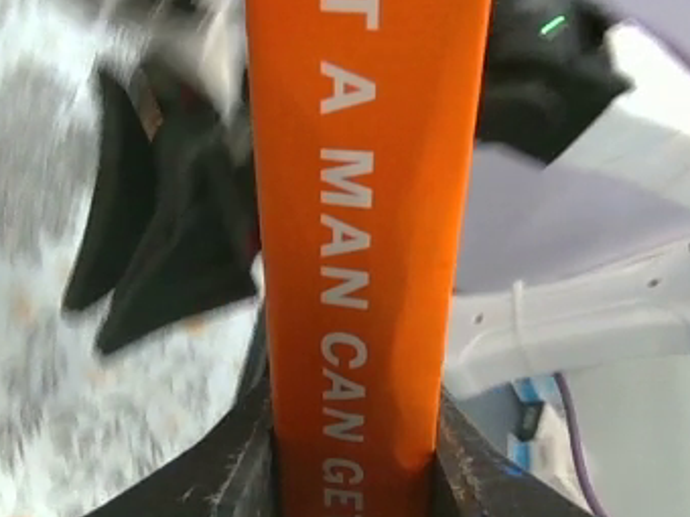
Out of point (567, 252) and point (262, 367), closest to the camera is point (262, 367).
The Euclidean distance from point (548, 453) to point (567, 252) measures 10 in.
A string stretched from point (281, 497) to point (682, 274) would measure 18 in.
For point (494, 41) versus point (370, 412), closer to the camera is point (370, 412).
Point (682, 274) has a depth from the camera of 20 in.
